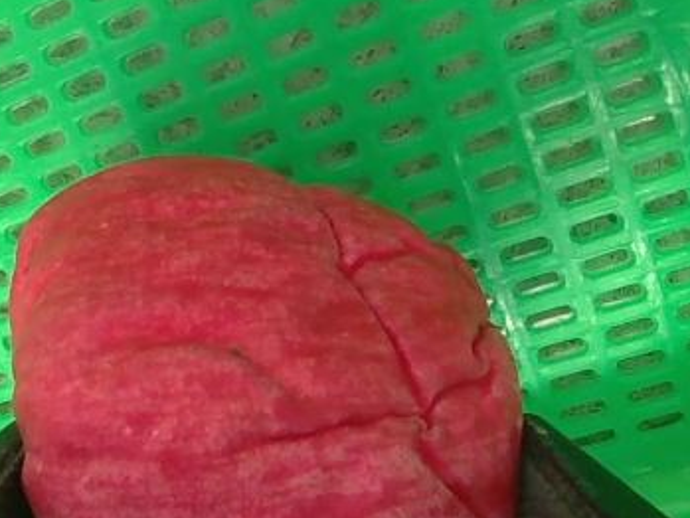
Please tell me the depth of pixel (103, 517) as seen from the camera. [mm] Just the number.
78
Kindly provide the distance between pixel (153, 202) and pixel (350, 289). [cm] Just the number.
2.6
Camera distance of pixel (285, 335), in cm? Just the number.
8.4
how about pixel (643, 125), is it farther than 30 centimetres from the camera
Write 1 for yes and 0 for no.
0
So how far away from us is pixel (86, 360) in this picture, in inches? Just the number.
3.2
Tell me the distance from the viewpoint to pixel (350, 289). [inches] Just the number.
3.6
